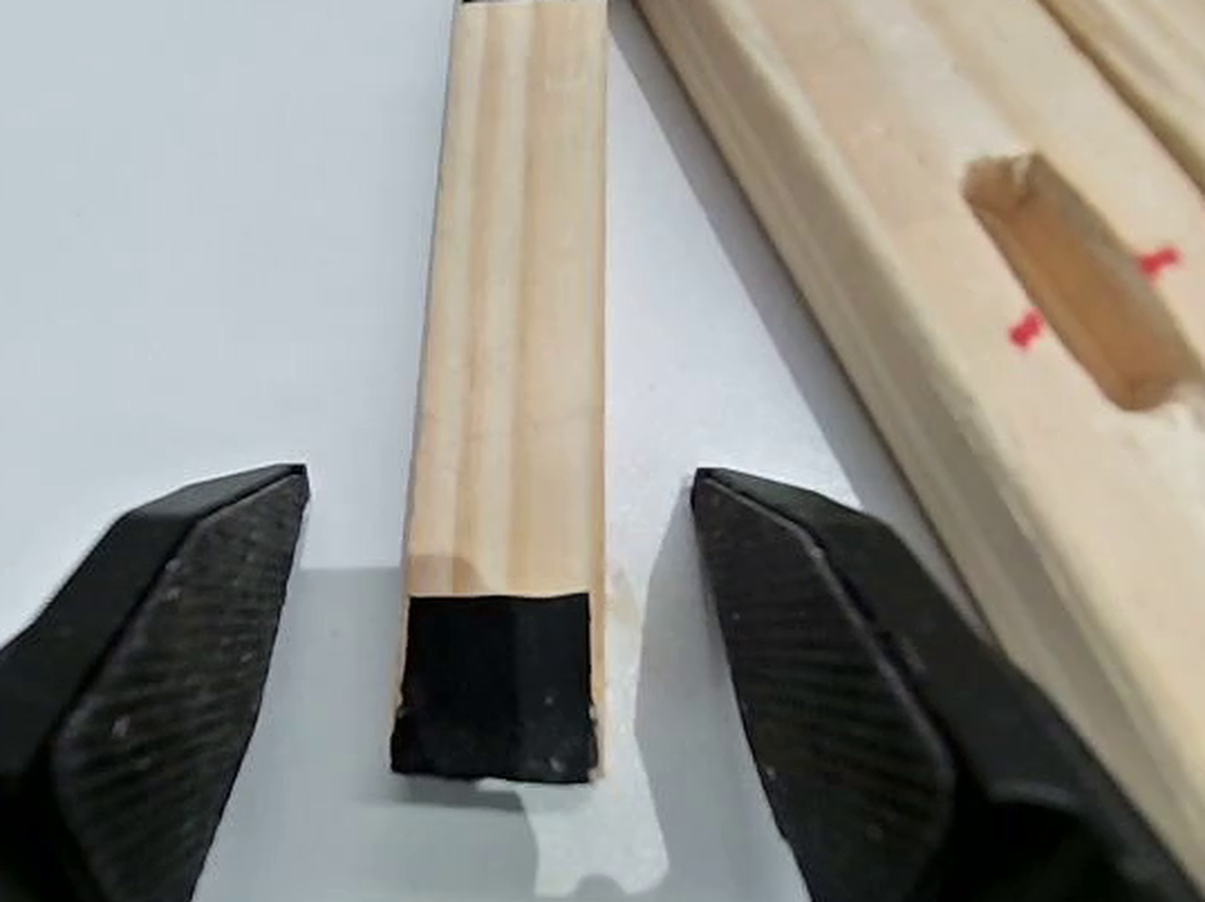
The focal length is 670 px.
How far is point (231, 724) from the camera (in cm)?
7.7
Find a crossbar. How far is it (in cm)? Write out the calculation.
Location: (507, 316)
Edge pixels: (423, 342), (602, 350)
Span in pixels = sqrt((602 - 423)^2 + (350 - 342)^2) = 179 px
Physical span ≈ 2.7 cm
Depth = focal length * physical span / span in pixels = 670 * 2.7 / 179 = 10.1 cm
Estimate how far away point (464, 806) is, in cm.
9.1
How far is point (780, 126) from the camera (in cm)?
10.4
